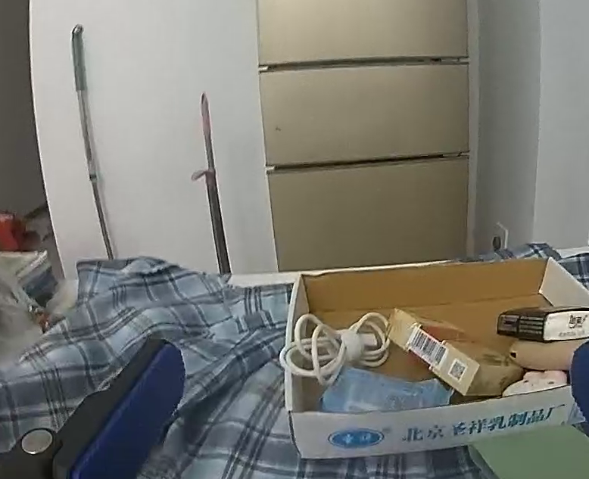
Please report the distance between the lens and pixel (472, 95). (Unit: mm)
Roughly 1585 mm.
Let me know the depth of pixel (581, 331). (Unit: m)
Looks like 0.268 m.
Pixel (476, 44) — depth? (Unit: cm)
Approximately 151.5 cm.
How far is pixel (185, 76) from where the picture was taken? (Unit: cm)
Around 153.0 cm.
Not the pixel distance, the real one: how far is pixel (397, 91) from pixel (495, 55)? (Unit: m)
I'd say 0.591 m.
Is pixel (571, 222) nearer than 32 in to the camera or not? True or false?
false
